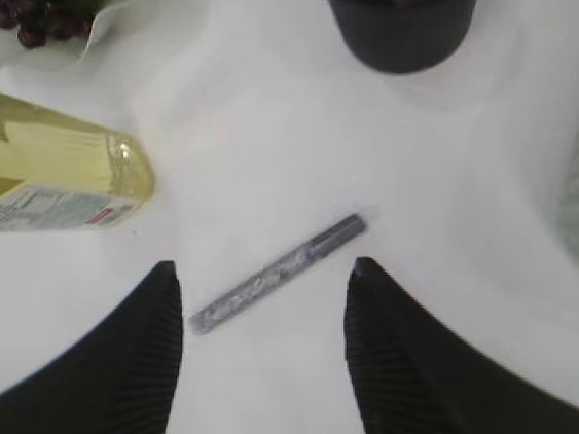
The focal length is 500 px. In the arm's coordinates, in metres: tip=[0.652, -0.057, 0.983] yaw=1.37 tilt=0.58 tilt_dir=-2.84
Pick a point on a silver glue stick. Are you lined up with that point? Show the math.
Silver glue stick: pixel (280, 273)
Spot straight below the gripper: (348, 232)
Error right in the image ~ -0.042 m
Error up in the image ~ -0.025 m
Image right, in the arm's axes = (cos(yaw), sin(yaw)) = (cos(1.37), sin(1.37)) = (0.199, 0.980)
Image up, in the arm's axes = (-sin(yaw), cos(yaw)) = (-0.980, 0.199)
Move = error right * image right + error up * image up = -0.042 * (0.199, 0.980) + (-0.025) * (-0.980, 0.199) = (0.016, -0.046) m
New position = tip + move = (0.652, -0.057) + (0.016, -0.046) = (0.668, -0.103) m
Length of the move = sqrt(0.016**2 + (-0.046)**2) = 0.049 m
Lined up (within 0.02 m)? 0.049 >= 0.02, so no
